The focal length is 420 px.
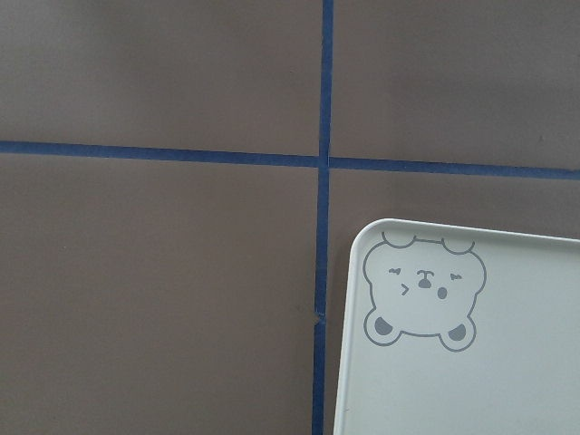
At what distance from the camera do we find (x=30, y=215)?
1.128 feet

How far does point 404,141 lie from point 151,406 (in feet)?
1.026

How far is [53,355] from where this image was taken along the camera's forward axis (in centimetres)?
33.9

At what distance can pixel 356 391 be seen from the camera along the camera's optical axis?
359 millimetres

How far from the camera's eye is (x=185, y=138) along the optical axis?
14.16 inches

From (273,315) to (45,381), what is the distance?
0.190 m

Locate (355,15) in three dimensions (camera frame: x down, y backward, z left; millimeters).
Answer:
(-184, -380, -59)

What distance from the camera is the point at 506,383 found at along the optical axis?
0.373 meters

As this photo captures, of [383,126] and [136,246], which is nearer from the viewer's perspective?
[136,246]

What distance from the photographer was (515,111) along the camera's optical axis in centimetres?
39.2

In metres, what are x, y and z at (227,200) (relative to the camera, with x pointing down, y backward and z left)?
(-0.016, -0.361, 0.053)

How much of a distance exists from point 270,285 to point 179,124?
6.19 inches

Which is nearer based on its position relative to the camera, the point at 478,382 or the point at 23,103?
the point at 23,103

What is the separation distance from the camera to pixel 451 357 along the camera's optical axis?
370 mm

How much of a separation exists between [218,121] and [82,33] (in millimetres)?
137

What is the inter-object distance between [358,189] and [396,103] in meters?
0.086

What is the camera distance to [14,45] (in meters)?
0.349

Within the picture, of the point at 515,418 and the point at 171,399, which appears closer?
the point at 171,399

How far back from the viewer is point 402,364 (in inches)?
14.36

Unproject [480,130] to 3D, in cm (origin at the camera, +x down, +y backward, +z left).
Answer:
(-8.2, -38.7, -17.5)

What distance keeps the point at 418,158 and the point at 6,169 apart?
0.349m
